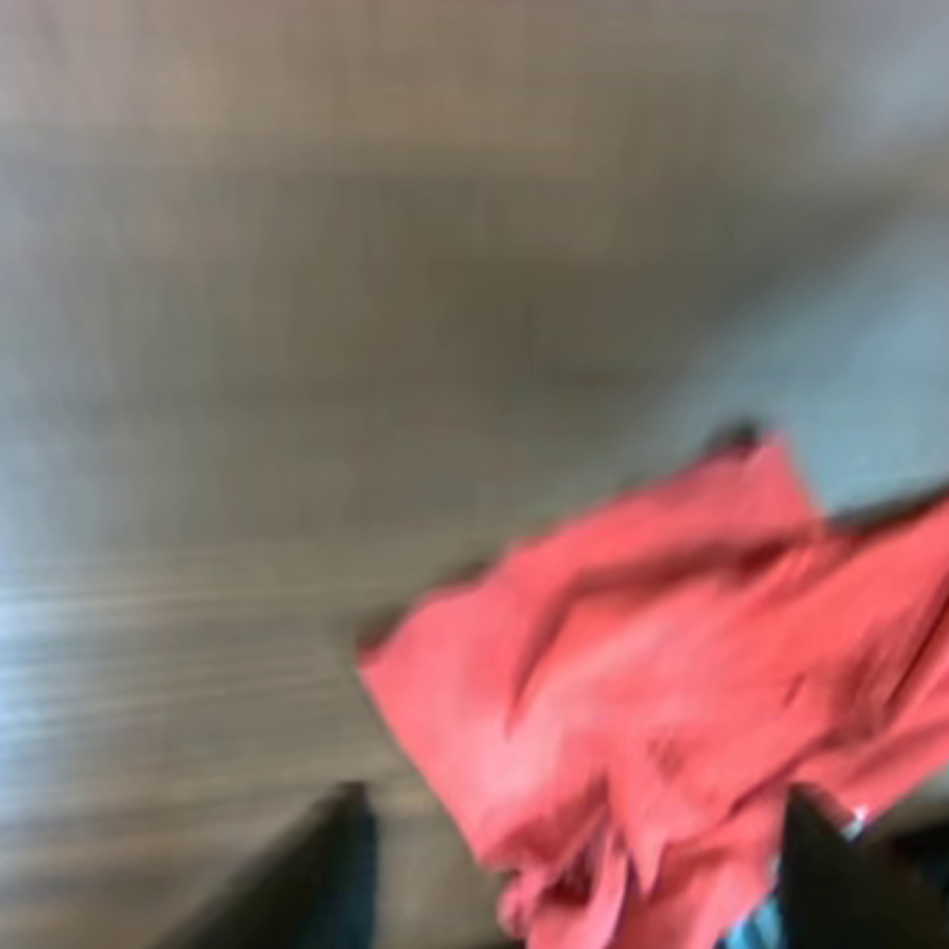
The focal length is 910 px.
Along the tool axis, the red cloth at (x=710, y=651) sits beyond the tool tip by 26.1 centimeters.
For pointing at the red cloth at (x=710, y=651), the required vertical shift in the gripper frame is down.
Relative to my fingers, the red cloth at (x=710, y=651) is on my right.
